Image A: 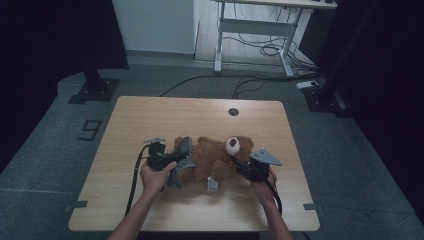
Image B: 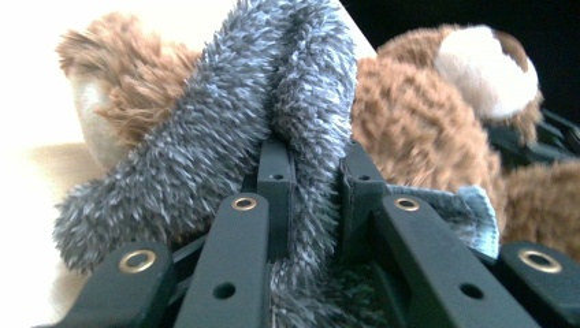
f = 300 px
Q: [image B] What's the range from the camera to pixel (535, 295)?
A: The image puts pixel (535, 295) at a depth of 2.1 inches.
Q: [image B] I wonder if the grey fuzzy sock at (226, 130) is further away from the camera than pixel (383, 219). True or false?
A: true
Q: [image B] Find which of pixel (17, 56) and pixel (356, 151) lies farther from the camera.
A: Of pixel (17, 56) and pixel (356, 151), the one farther from the camera is pixel (17, 56).
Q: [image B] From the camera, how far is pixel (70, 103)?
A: The range from the camera to pixel (70, 103) is 6.3 inches.
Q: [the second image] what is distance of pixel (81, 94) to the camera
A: The depth of pixel (81, 94) is 5.0 inches.
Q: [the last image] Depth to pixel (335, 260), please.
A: Along the camera's viewing axis, pixel (335, 260) is 3.4 inches out.
